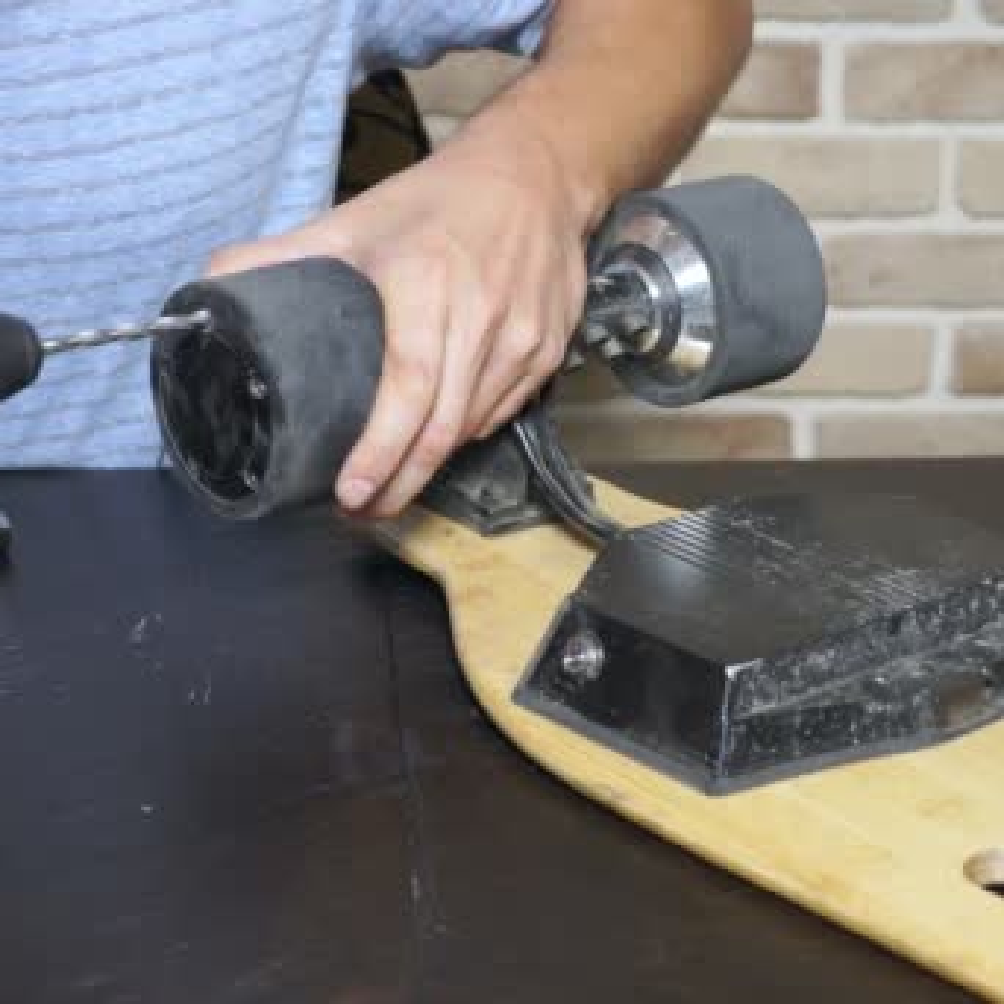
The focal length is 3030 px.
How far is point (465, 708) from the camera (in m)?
1.12
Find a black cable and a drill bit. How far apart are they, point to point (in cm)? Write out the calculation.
Black cable: at (562, 477), depth ≈ 125.7 cm
Drill bit: at (127, 333), depth ≈ 111.8 cm
Gap in the image plane ≈ 16.9 cm
Depth gap = 125.7 - 111.8 = 13.9 cm
Straight-line distance = sqrt(gap in the image plane^2 + depth gap^2) = sqrt(16.9^2 + 13.9^2) = 21.9 cm
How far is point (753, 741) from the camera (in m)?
1.06
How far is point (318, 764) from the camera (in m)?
1.08
